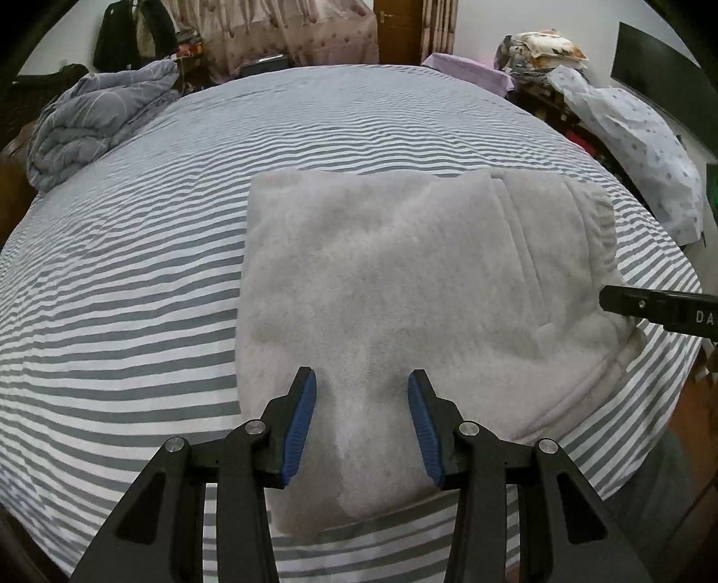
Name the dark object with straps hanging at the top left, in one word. Backpack
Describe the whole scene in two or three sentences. A folded light grey garment lies on a bed covered with a grey and white striped sheet, with black gripper fingers with blue pads in front of it. A crumpled grey blanket sits at the left edge of the bed. Behind it are patterned curtains, a wooden door and some piled belongings, with a dark screen on the right.
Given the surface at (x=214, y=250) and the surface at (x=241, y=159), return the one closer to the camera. the surface at (x=214, y=250)
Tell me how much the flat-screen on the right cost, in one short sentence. I can't tell its price from the photo.
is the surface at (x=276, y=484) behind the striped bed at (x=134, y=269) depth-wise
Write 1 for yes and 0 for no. 0
